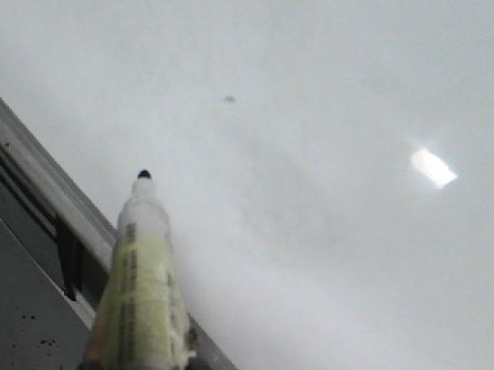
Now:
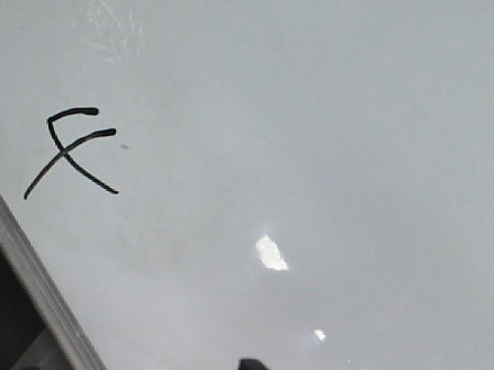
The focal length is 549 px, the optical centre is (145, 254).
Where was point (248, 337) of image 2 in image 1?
[470, 340]
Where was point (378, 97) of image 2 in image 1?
out of view
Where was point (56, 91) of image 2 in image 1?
[127, 48]
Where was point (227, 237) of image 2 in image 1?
[410, 197]
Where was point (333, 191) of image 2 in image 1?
out of view
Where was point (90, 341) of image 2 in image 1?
[234, 364]
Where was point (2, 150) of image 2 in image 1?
[79, 141]
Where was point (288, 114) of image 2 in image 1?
out of view
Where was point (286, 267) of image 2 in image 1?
out of view
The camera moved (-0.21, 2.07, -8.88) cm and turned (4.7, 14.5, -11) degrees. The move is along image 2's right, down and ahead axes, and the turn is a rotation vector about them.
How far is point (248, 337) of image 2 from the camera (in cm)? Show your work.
In image 1: (470, 340)
Lens distortion: small
Corrected for the turn = (470, 340) rotated by (-4.7, -14.5, 11) degrees = (285, 419)
Parallax in y = 419 - 337 = 82 px
Pixels from centre = 419 - 254 = 165 px
Depth = (focal length · move down - pixels from centre · move ahead) / parallax = (549 · 2.07 - 165 · (-8.88)) / 82 = (1136.43 - (-1465.2)) / 82 = 2601.63 / 82 = 31.7 cm
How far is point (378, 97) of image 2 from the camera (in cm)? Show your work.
In image 1: out of view, so can't triangulate
Depth by eye ≈ 29.1 cm
